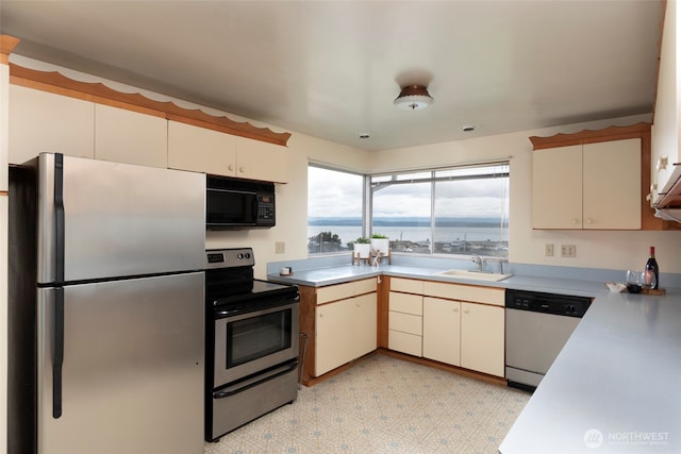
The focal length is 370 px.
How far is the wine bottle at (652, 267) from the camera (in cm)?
262.7
